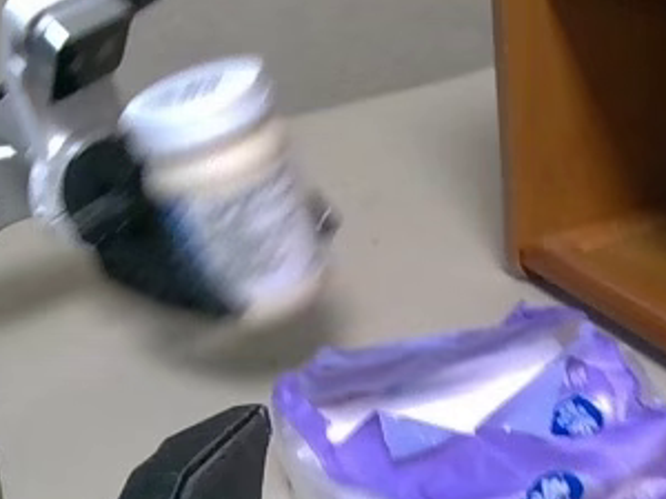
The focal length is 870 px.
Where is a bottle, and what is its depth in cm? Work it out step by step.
Pixel: (207, 138)
Edges: (183, 71), (277, 318)
Span in the image = sqrt((277 - 183)^2 + (318 - 71)^2) = 264 px
Actual span ≈ 10.6 cm
Distance = focal length * actual span / span in the image = 870 * 10.6 / 264 = 34.9 cm
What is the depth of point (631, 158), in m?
0.48
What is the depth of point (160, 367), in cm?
42.6
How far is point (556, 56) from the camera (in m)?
0.43
